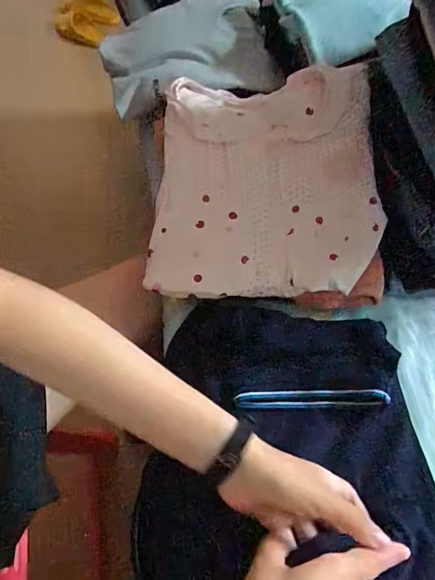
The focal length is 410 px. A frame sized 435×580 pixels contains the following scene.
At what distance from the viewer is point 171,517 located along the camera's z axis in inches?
17.67

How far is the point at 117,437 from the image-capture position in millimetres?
463

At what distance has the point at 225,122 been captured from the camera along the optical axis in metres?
0.506

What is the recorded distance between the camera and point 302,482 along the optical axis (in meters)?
0.293

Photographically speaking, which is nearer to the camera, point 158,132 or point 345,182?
point 345,182

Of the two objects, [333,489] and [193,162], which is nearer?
[333,489]

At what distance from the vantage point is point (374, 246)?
0.449 metres

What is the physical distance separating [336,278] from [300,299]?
4.5 cm

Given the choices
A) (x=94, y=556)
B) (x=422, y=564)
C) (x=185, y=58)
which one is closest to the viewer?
(x=422, y=564)

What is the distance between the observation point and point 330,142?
1.600 ft

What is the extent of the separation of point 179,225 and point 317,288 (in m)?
0.161

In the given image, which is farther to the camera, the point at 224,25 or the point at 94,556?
the point at 224,25

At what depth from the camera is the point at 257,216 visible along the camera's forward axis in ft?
1.519

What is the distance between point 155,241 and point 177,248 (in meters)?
0.026

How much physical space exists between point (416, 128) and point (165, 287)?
0.307m

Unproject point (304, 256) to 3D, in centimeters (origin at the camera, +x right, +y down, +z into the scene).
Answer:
(9.4, -3.6, 44.7)

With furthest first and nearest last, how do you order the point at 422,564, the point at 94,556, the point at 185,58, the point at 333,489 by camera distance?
the point at 185,58 → the point at 94,556 → the point at 422,564 → the point at 333,489

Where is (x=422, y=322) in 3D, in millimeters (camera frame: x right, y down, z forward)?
(235, 37, 477)

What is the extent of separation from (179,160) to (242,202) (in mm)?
93

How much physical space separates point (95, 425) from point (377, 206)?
1.309ft

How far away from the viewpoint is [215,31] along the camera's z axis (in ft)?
2.075

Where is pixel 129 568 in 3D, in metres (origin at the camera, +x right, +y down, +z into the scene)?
(-0.091, 0.287, 0.424)

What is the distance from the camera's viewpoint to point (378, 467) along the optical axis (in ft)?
1.314
